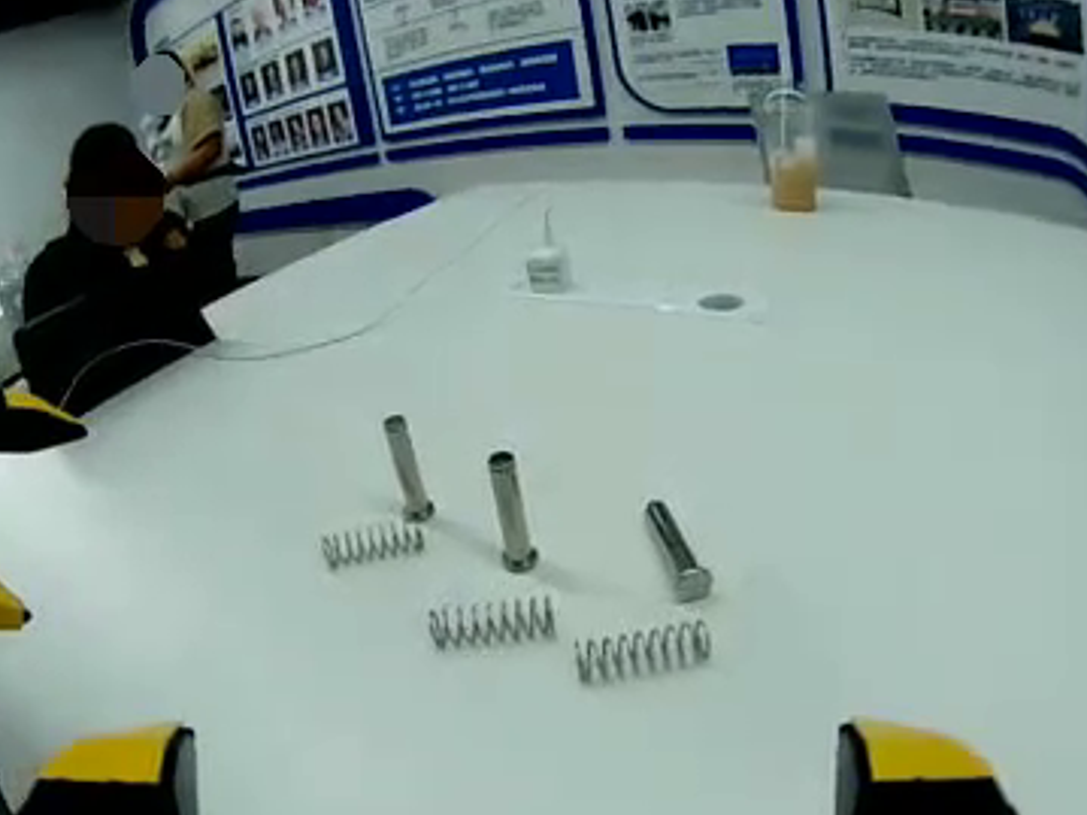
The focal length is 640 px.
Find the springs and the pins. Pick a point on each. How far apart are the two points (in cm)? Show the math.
Springs: at (495, 622), depth ≈ 25.7 cm
Pins: at (510, 513), depth ≈ 27.5 cm
Difference across the image ≈ 4.4 cm
Depth difference = 27.5 - 25.7 = 1.8 cm
Straight-line distance = √(difference across the image² + depth difference²) = √(4.4² + 1.8²) = 4.8 cm
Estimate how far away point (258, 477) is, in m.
0.398
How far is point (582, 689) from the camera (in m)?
0.226
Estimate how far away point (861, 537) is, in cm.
26.6
